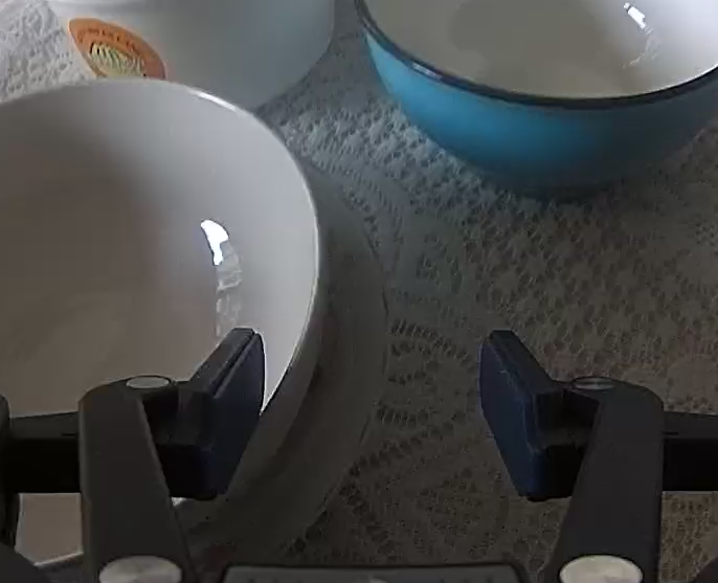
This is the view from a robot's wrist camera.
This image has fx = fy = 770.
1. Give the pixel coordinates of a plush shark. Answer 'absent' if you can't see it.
absent
2. what's the real distance the spot at (x=405, y=191) to the spot at (x=609, y=539)
No need to be exact.
Best guess: 237 mm.
3. Do you see a blue bowl anywhere?
yes
4. Which is closer to where the photo was taken from, the spot at (x=653, y=478) or the spot at (x=476, y=101)?
It looks like the spot at (x=653, y=478) is nearer.
